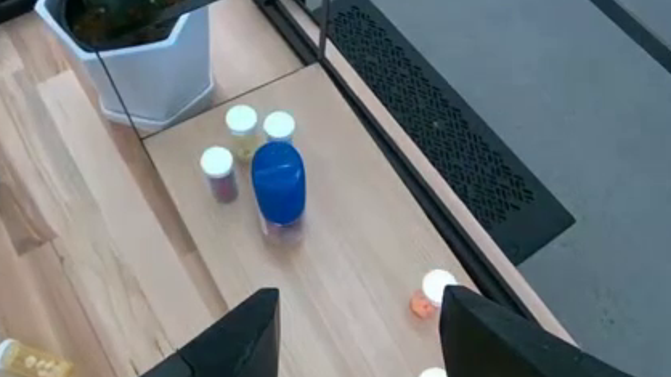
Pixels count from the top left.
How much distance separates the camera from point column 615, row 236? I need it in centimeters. 148.2 centimeters.
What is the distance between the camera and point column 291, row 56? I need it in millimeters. 606 millimeters.
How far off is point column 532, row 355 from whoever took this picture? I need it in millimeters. 73 millimeters.
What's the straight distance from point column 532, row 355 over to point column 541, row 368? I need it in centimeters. 0.4 centimeters.
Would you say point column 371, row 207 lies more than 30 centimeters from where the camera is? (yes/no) Yes.
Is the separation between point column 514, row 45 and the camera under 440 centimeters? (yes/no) Yes.
